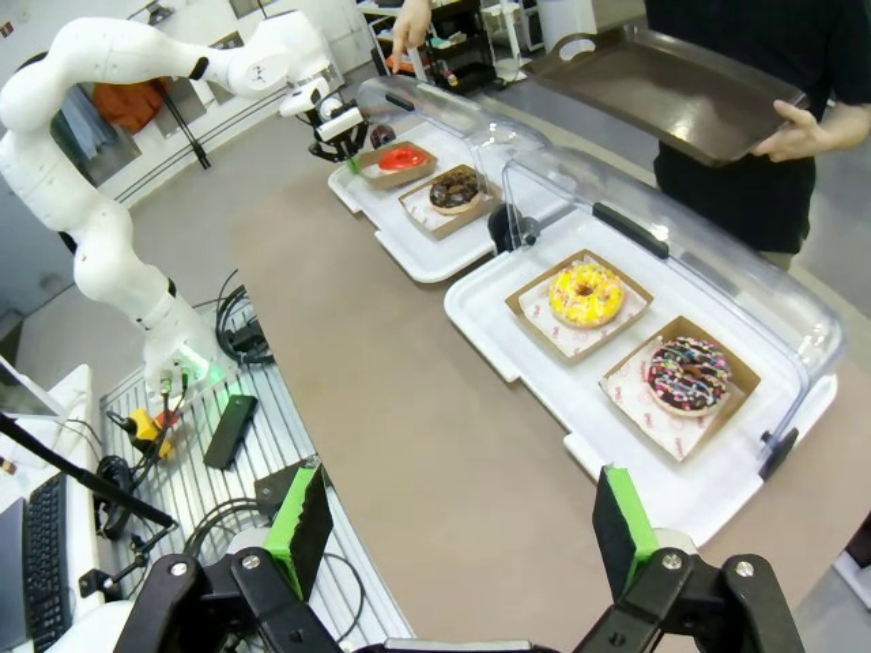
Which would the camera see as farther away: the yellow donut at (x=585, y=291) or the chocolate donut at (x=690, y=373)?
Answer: the yellow donut
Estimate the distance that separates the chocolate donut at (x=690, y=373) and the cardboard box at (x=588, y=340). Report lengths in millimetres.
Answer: 136 mm
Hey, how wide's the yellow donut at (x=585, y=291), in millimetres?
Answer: 92 mm
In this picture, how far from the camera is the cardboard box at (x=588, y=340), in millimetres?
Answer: 579 mm
